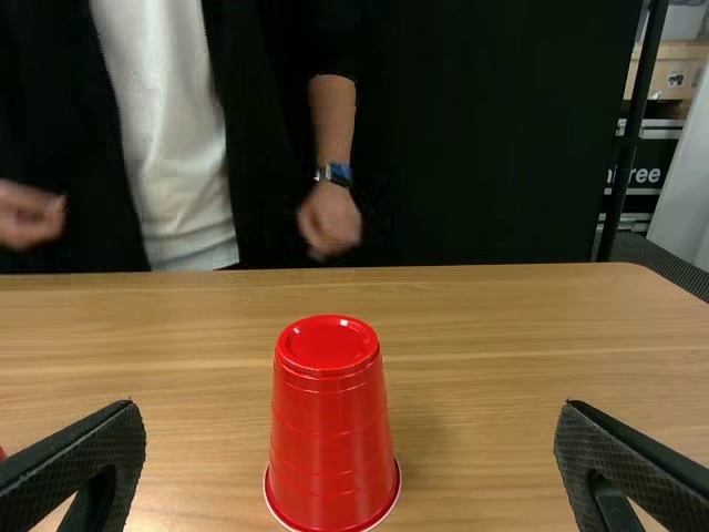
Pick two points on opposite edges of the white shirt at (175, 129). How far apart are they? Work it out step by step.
Physical span ≈ 13.7 cm
Edges: (123, 140), (222, 121)
Span in the image = √((222 - 123)² + (140 - 121)²) = 101 px
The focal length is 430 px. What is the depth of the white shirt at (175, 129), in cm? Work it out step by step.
Depth = focal length · physical span / span in the image = 430 · 13.7 / 101 = 58.3 cm
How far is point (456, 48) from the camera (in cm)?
70.8
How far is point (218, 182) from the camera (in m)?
0.639
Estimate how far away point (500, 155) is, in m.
0.784
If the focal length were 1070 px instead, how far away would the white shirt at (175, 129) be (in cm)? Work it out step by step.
Depth = focal length · physical span / span in the image = 1070 · 13.7 / 101 = 145.1 cm
